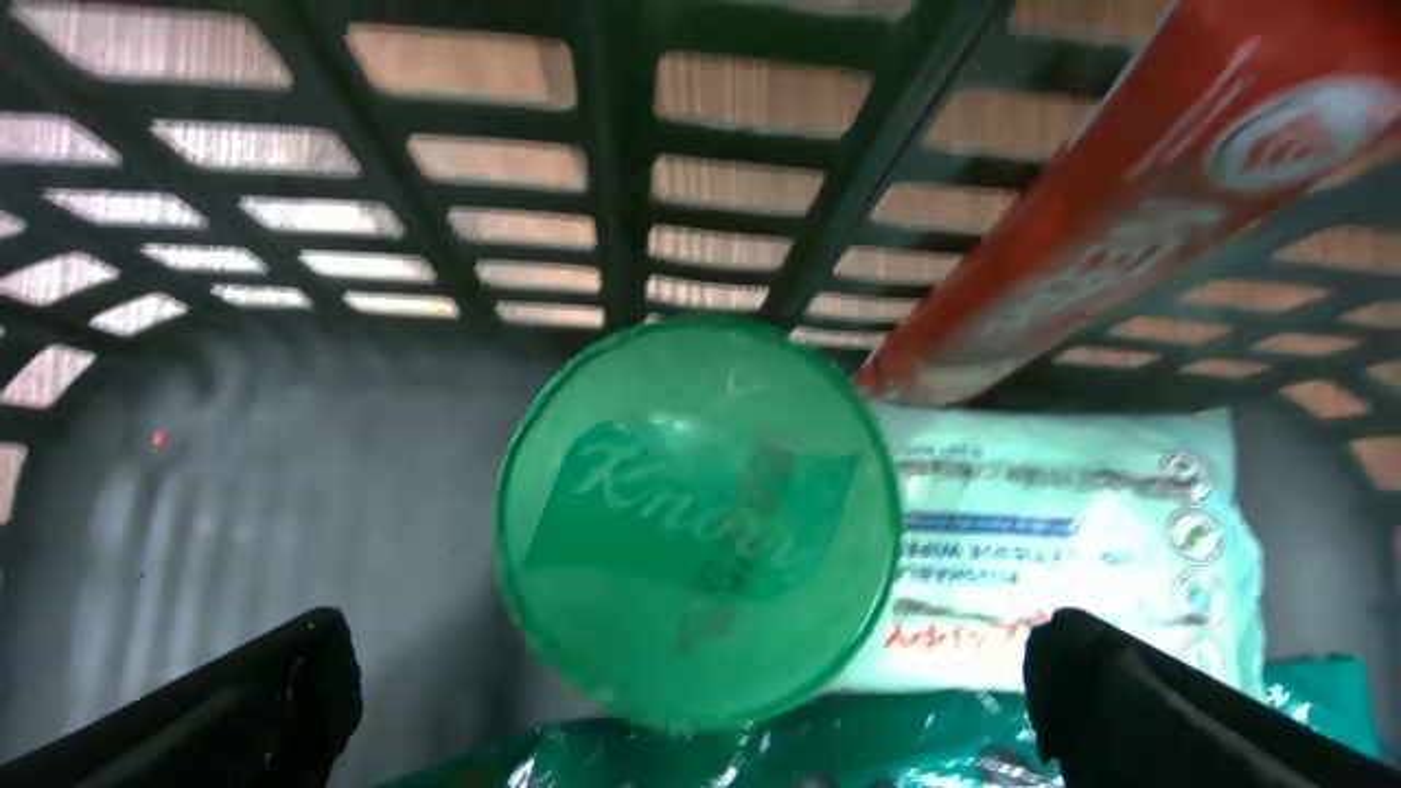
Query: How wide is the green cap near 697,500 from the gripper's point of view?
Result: 6.4cm
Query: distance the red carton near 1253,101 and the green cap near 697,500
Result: 8.3cm
